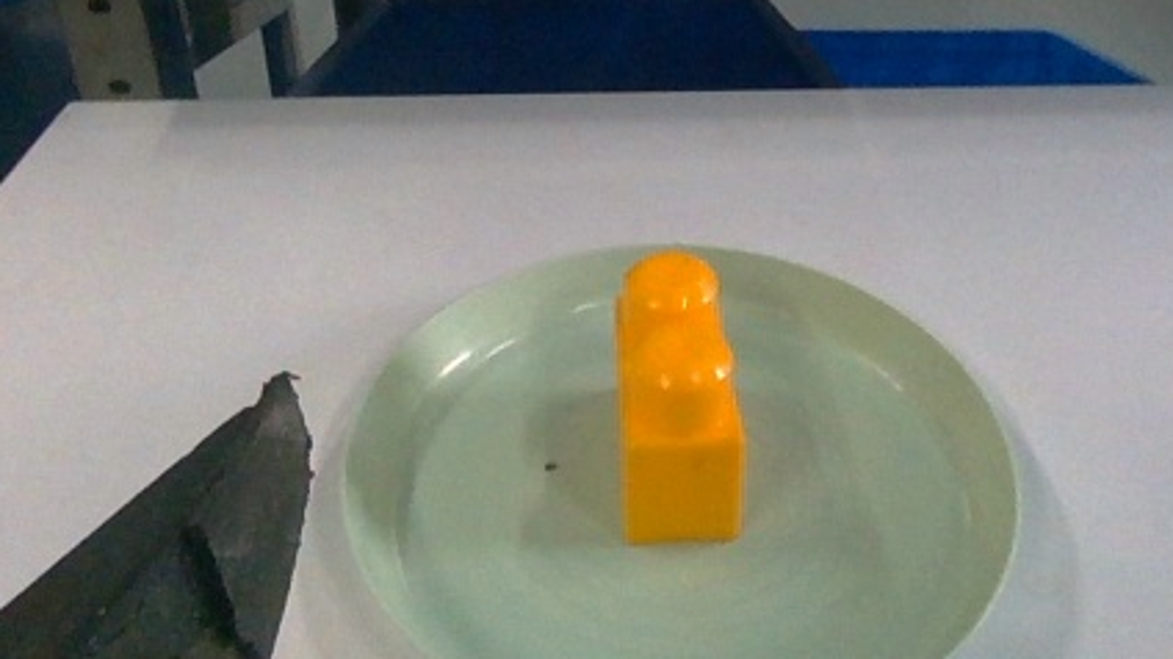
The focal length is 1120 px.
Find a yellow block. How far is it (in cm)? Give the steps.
Pixel: (681, 394)
Edges: (675, 250), (687, 540)
Span in the image = sqrt((687 - 675)^2 + (540 - 250)^2) = 290 px
Real span ≈ 7.7 cm
Distance from the camera = focal length * real span / span in the image = 1120 * 7.7 / 290 = 29.7 cm
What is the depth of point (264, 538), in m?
0.095
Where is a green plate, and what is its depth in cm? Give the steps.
Pixel: (911, 591)
Edges: (344, 501), (1016, 501)
Span in the image = 1016 - 344 = 672 px
Real span ≈ 17.7 cm
Distance from the camera = focal length * real span / span in the image = 1120 * 17.7 / 672 = 29.5 cm
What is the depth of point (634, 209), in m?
0.449
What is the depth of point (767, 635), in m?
0.270
